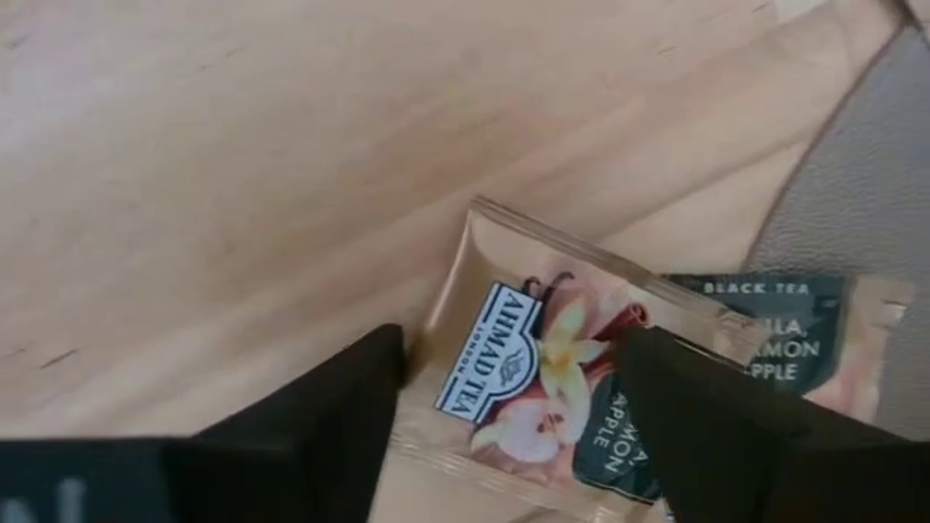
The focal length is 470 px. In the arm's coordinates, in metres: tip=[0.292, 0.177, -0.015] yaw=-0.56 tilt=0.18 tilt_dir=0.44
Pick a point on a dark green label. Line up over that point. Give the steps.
Dark green label: at (612, 459)
Going straight down, the gripper lands at: (512, 347)
Error right in the picture ≈ 0.023 m
Error up in the picture ≈ -0.028 m
Picture right, in the arm's axes = (cos(yaw), sin(yaw)) = (cos(-0.56), sin(-0.56)) = (0.847, -0.531)
Picture up, in the arm's axes = (-sin(yaw), cos(yaw)) = (0.531, 0.847)
Move = error right * picture right + error up * picture up = 0.023 * (0.847, -0.531) + (-0.028) * (0.531, 0.847) = (0.005, -0.036) m
Goal = tip + move = (0.292, 0.177) + (0.005, -0.036) = (0.297, 0.141) m
Distance to move = sqrt(0.005^2 + (-0.036)^2) = 0.036 m
Lined up to begin with (within 0.02 m)? 0.036 >= 0.02, so no
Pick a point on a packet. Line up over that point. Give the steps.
Packet: at (515, 420)
Going straight down, the gripper lands at: (512, 347)
Error right in the picture ≈ 0.000 m
Error up in the picture ≈ -0.017 m
Picture right, in the arm's axes = (cos(yaw), sin(yaw)) = (cos(-0.56), sin(-0.56)) = (0.847, -0.531)
Picture up, in the arm's axes = (-sin(yaw), cos(yaw)) = (0.531, 0.847)
Move = error right * picture right + error up * picture up = 0.000 * (0.847, -0.531) + (-0.017) * (0.531, 0.847) = (-0.009, -0.014) m
Goal = tip + move = (0.292, 0.177) + (-0.009, -0.014) = (0.283, 0.163) m
Distance to move = sqrt((-0.009)^2 + (-0.014)^2) = 0.017 m
Lined up to begin with (within 0.02 m)? 0.017 < 0.02, so yes
